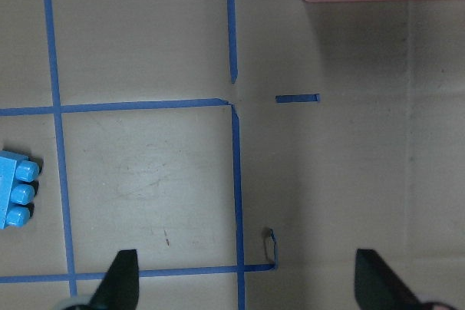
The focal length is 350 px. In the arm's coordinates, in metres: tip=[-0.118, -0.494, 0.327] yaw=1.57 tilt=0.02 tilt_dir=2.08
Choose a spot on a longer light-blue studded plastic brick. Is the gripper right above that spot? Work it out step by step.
Longer light-blue studded plastic brick: at (5, 195)
Going straight down, the gripper lands at: (227, 145)
Offset right in the picture ≈ -0.291 m
Offset up in the picture ≈ -0.056 m
Picture right, in the arm's axes = (cos(yaw), sin(yaw)) = (cos(1.57), sin(1.57)) = (0.001, 1.000)
Picture up, in the arm's axes = (-sin(yaw), cos(yaw)) = (-1.000, 0.001)
Move = offset right * picture right + offset up * picture up = -0.291 * (0.001, 1.000) + (-0.056) * (-1.000, 0.001) = (0.056, -0.291) m
New position = tip + move = (-0.118, -0.494) + (0.056, -0.291) = (-0.062, -0.785) m
Length of the move = sqrt(0.056^2 + (-0.291)^2) = 0.296 m
Lined up (within 0.02 m)? 0.296 >= 0.02, so no
